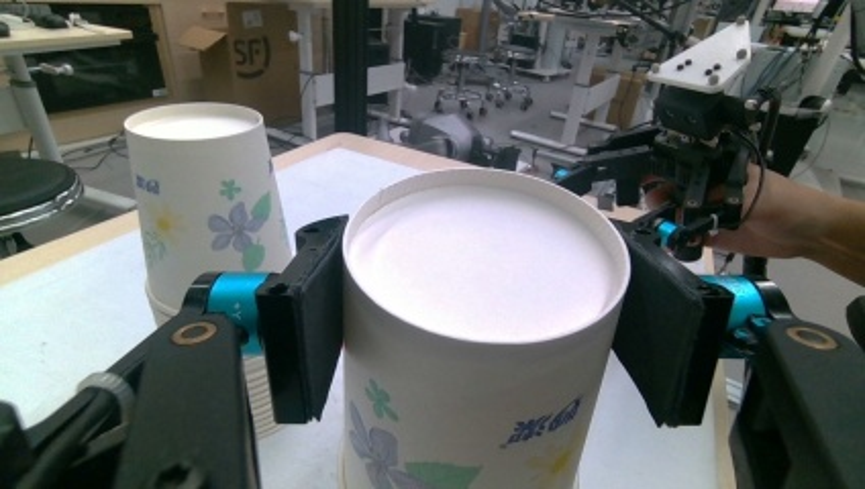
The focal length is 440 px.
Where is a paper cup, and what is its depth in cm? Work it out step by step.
Location: (488, 265)
Endpoints: (344, 328), (612, 330)
Span in pixels = √((612 - 344)² + (330 - 328)²) = 268 px
True span ≈ 5.0 cm
Distance = focal length · true span / span in pixels = 440 · 5.0 / 268 = 8.2 cm
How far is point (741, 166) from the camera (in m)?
0.279
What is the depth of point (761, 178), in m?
0.290
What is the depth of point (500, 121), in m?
3.201
